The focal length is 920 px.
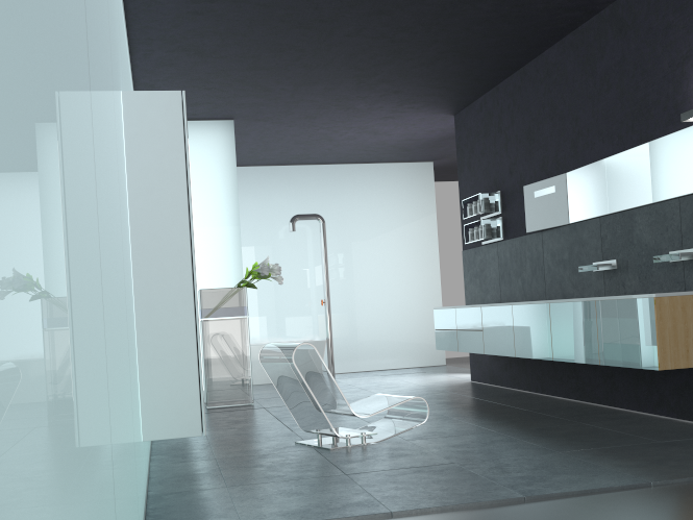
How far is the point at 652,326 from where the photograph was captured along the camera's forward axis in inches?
261

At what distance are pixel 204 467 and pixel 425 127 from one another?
8.21m

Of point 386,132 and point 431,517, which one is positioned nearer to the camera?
point 431,517

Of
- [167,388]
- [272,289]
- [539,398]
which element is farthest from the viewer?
[272,289]

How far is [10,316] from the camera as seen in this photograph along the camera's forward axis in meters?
1.05

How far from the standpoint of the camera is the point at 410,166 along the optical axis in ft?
55.9

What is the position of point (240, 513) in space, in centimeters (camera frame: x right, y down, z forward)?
(-60, 142, 515)

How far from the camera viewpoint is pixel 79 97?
232 centimetres

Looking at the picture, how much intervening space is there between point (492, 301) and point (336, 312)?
16.7 ft

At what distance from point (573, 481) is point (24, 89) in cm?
472

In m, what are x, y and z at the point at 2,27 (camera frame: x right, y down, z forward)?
(-0.41, -0.28, 1.13)

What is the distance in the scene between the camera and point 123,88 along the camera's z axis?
21.6 feet

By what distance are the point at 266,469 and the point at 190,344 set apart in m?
1.25

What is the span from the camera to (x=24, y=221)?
3.95 feet

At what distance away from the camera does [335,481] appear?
19.4 ft

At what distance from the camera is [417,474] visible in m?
5.97

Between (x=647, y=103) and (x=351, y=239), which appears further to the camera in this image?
(x=351, y=239)

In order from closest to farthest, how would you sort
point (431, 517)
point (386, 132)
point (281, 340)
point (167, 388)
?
1. point (431, 517)
2. point (167, 388)
3. point (386, 132)
4. point (281, 340)

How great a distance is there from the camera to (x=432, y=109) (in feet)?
41.8

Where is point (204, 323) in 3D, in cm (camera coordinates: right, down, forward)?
(-176, 79, 1155)

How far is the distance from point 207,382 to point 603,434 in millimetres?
5725

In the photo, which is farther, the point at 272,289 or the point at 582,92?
the point at 272,289

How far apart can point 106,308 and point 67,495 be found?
147 centimetres
